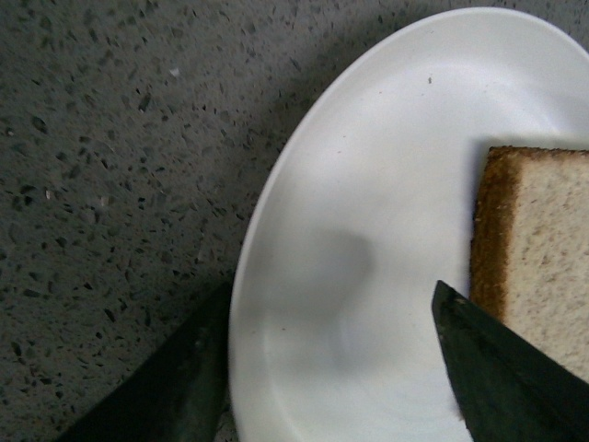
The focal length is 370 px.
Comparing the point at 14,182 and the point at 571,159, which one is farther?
the point at 571,159

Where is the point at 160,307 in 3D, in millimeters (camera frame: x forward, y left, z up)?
(92, 34, -20)

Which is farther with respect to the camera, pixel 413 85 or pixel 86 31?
pixel 413 85

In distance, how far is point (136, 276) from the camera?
0.090m

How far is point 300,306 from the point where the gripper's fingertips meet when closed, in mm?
10

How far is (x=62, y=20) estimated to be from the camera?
0.254ft

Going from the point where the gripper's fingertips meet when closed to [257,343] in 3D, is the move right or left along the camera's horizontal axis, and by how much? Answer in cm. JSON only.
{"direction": "left", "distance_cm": 2.0}

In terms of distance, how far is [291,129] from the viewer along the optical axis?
0.102m

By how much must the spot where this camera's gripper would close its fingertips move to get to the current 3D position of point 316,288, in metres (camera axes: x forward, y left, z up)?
(0.006, 0.004, 0.000)

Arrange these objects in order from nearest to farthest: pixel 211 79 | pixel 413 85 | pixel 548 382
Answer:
1. pixel 548 382
2. pixel 211 79
3. pixel 413 85

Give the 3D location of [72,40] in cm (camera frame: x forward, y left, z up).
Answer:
(7.9, 4.8, 4.0)

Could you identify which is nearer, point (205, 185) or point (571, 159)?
point (205, 185)

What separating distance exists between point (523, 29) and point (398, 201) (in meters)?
0.066

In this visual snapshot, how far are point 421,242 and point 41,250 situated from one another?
0.350 ft

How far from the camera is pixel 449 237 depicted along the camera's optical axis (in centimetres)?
12.5

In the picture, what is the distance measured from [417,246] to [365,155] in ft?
0.116

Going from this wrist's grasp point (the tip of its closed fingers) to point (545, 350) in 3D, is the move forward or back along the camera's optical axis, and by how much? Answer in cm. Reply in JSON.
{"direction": "forward", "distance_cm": 2.5}

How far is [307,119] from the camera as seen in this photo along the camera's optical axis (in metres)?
0.095

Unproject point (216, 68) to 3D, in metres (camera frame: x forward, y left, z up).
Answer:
(0.092, 0.020, 0.040)

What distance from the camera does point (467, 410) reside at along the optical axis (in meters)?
0.084

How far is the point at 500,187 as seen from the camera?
11.7cm

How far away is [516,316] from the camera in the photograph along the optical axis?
11.8 centimetres

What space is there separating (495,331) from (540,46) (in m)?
0.101

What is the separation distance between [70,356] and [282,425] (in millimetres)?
59

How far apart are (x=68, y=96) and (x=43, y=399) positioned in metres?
0.069

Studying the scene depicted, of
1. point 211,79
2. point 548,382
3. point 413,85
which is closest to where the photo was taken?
point 548,382

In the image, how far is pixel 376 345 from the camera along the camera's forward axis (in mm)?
118
